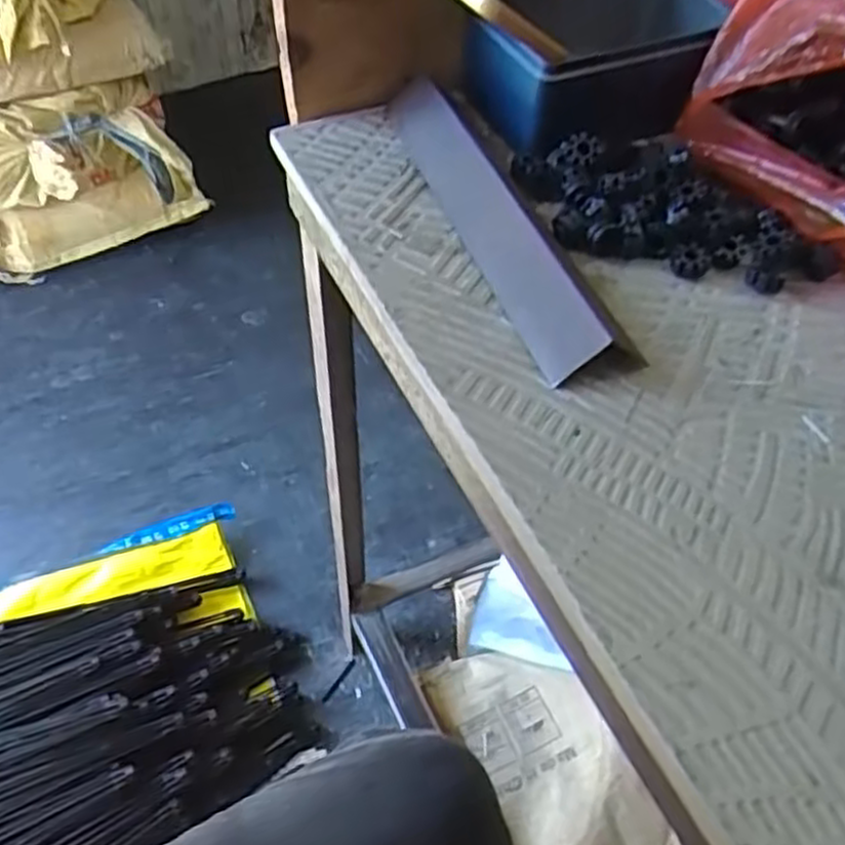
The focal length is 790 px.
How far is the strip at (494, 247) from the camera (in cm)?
41.7
